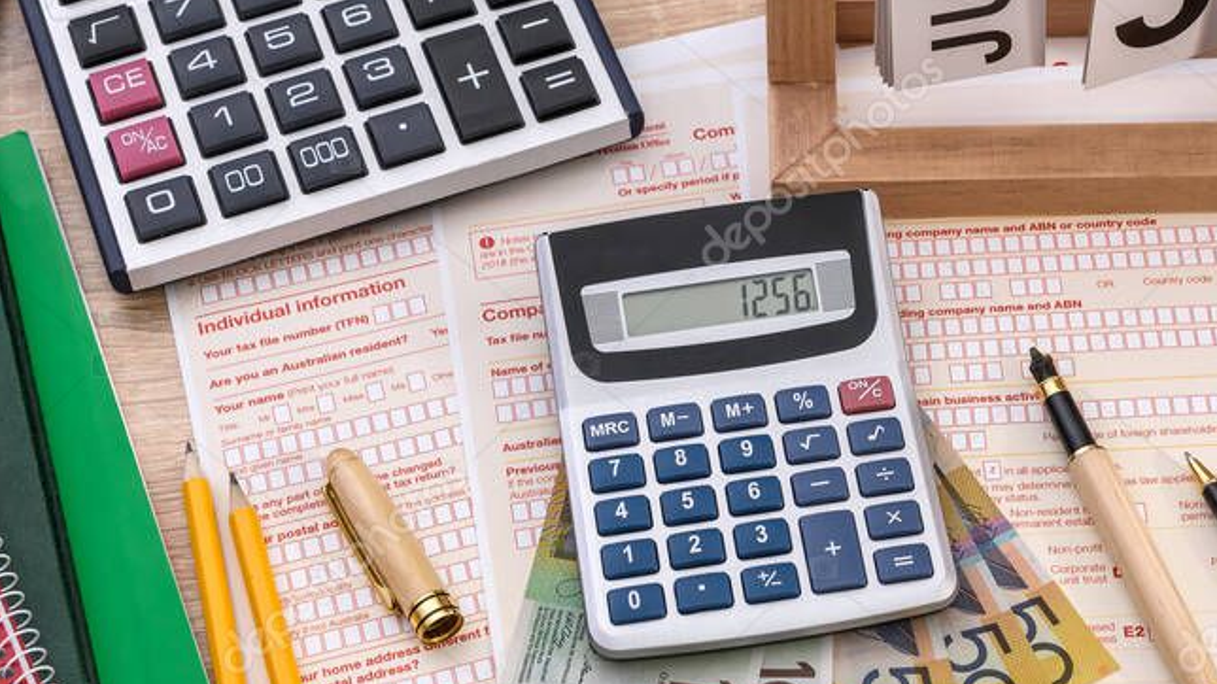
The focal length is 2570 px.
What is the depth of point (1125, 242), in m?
0.702
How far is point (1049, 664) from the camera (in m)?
0.644
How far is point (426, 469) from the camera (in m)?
0.675
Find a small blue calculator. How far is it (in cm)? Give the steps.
Position in the image: (739, 426)
Edge pixels: (690, 212), (790, 635)
Span in pixels = √((790 − 690)² + (635 − 212)²) = 435 px
Physical span ≈ 11.1 cm
Depth = focal length × physical span ÷ span in pixels = 2570 × 11.1 ÷ 435 = 65.6 cm
